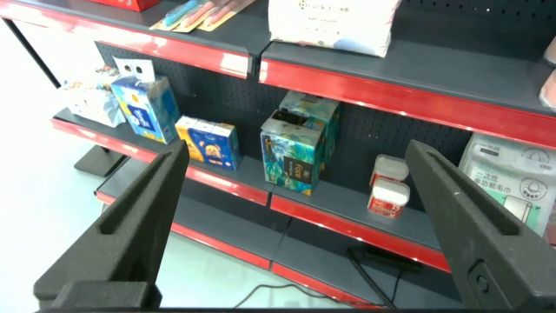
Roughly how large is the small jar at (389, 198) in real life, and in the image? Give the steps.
True span ≈ 8.9 cm
Opposite edges: (384, 216), (394, 181)
Apparent span = √((394 − 384)² + (216 − 181)²) = 36 px
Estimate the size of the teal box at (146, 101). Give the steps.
True span ≈ 17.7 cm
Opposite edges: (138, 78), (160, 141)
Apparent span = √((160 − 138)² + (141 − 78)²) = 67 px
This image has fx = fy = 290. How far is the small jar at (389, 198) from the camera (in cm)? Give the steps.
Depth = focal length × true span / apparent span = 290 × 8.9 / 36 = 71.7 cm
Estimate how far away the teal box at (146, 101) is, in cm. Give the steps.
Depth = focal length × true span / apparent span = 290 × 17.7 / 67 = 76.6 cm
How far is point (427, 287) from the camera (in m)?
0.93
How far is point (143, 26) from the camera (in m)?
0.53
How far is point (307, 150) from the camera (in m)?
0.62
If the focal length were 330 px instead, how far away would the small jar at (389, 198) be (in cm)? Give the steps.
Depth = focal length × true span / apparent span = 330 × 8.9 / 36 = 81.6 cm
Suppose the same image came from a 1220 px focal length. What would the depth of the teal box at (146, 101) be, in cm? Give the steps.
Depth = focal length × true span / apparent span = 1220 × 17.7 / 67 = 322.3 cm
